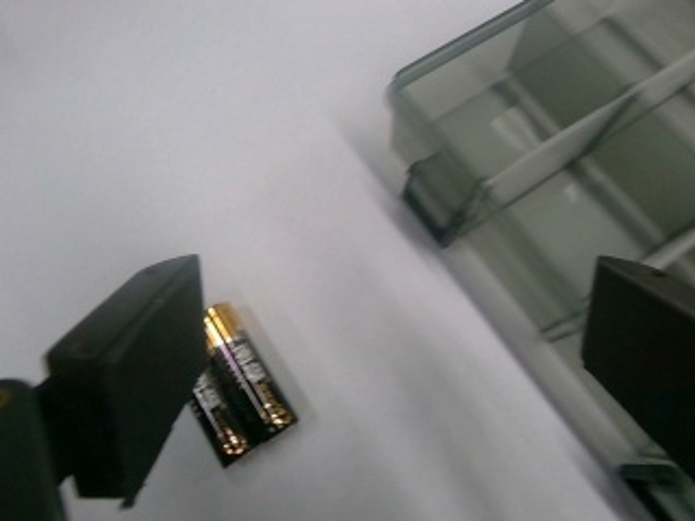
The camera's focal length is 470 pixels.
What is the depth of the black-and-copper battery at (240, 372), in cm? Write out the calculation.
Actual span ~ 1.4 cm
Endpoints: (223, 383), (260, 361)
Span in pixels = sqrt((260 - 223)**2 + (383 - 361)**2) = 43 px
Depth = focal length * actual span / span in pixels = 470 * 1.4 / 43 = 15.3 cm
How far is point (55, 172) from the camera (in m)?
0.196
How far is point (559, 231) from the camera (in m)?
0.182
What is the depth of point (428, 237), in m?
0.184
